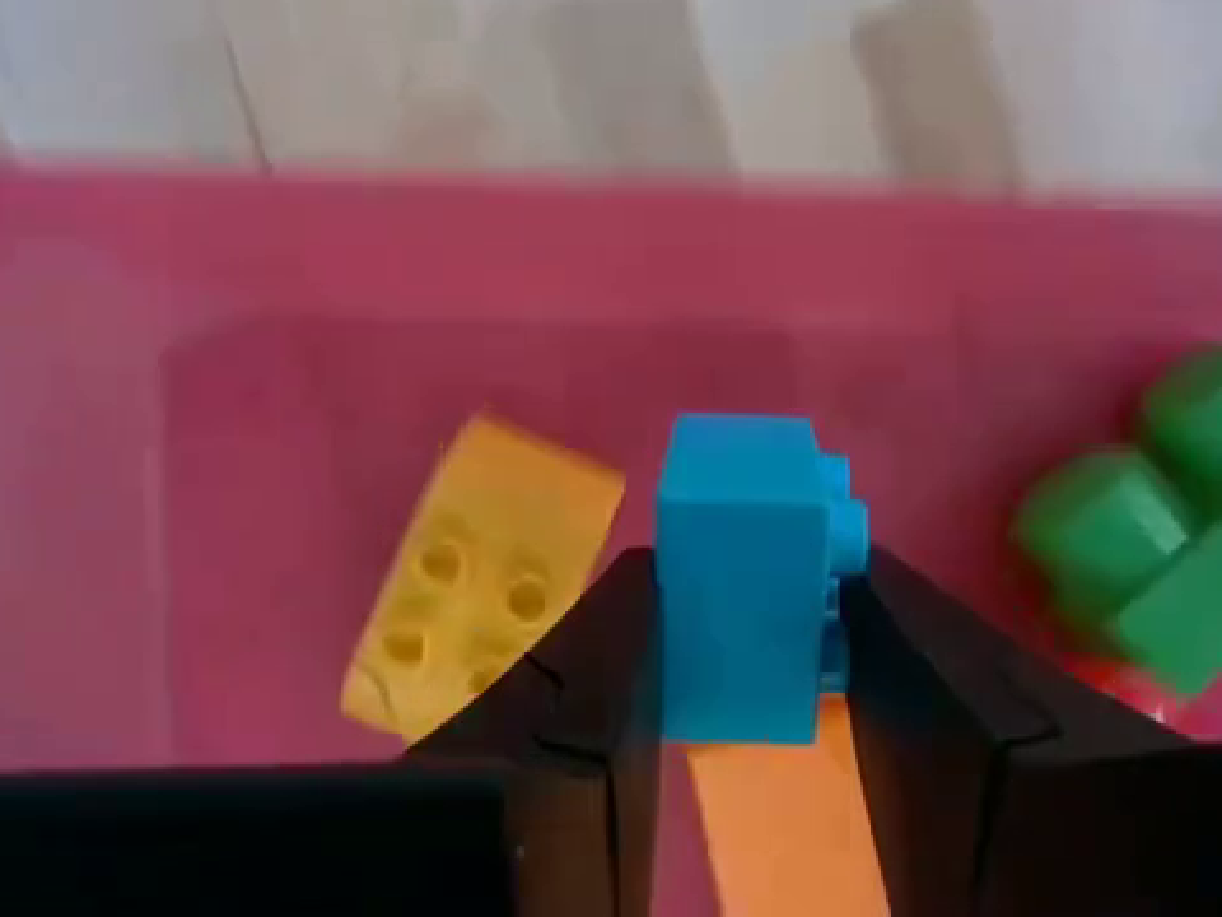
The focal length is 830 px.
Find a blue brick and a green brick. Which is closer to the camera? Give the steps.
Blue brick: at (765, 520), depth ≈ 9.2 cm
Green brick: at (1192, 533), depth ≈ 14.7 cm
Depths: 9.2 < 14.7
Closer to the camera: blue brick
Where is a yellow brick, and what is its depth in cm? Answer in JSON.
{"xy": [520, 500], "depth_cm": 15.2}
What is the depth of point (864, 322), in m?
0.177
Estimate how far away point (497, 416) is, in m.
0.172
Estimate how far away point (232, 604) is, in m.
0.173
